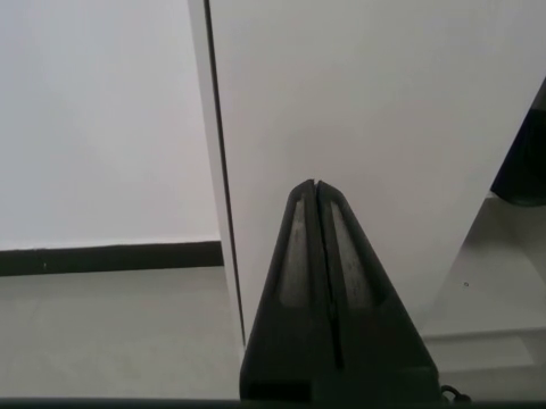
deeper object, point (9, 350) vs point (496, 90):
point (9, 350)
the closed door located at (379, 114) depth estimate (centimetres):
30.7
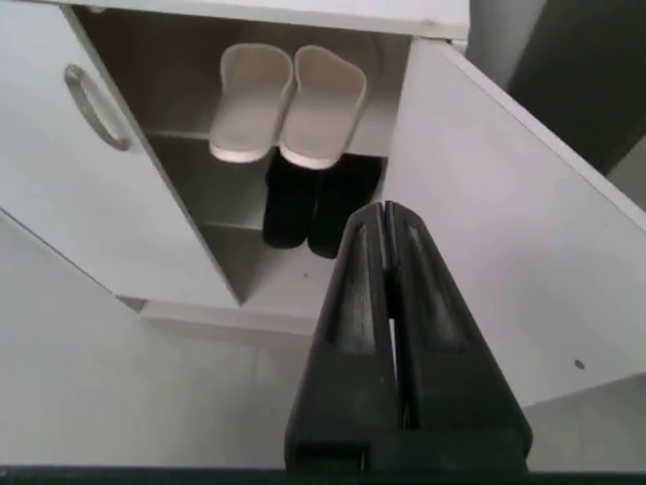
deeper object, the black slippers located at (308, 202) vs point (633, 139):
black slippers located at (308, 202)
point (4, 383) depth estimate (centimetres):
106.2
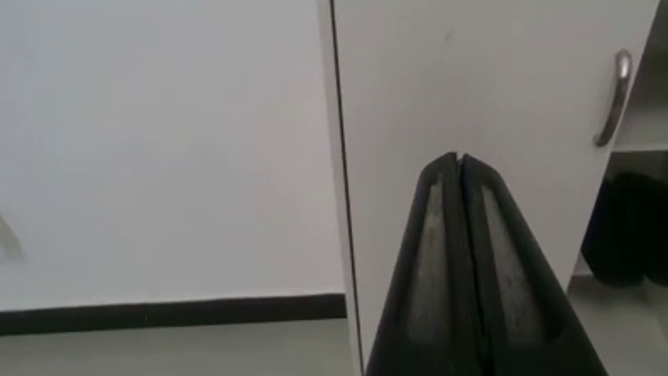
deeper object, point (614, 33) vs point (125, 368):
point (125, 368)
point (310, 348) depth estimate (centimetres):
115.4
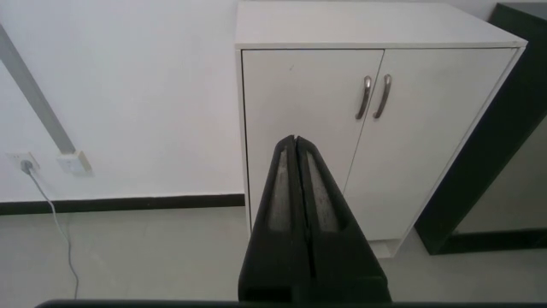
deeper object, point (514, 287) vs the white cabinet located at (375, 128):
point (514, 287)
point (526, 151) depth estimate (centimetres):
75.5
